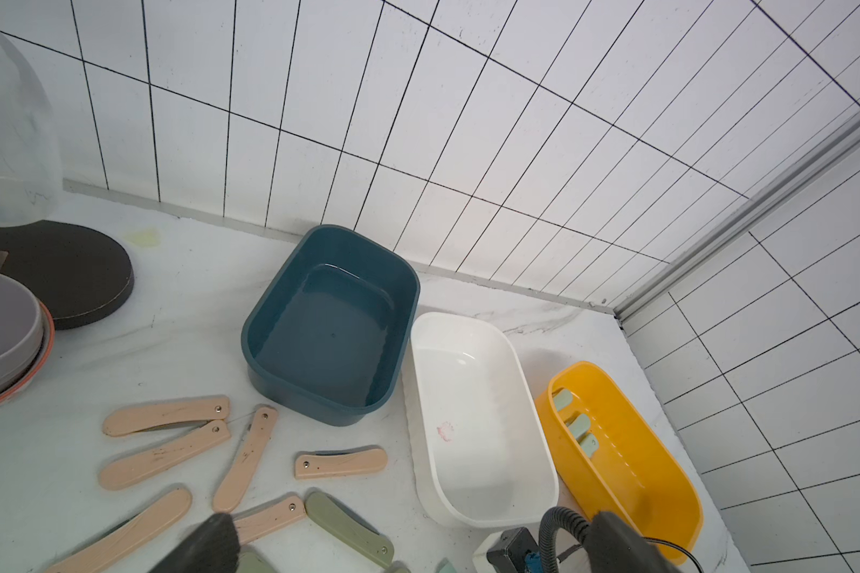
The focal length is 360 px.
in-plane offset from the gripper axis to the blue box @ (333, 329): 9.1 cm to the left; 13.2 cm down.
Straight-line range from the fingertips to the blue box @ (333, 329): 39.0 cm.
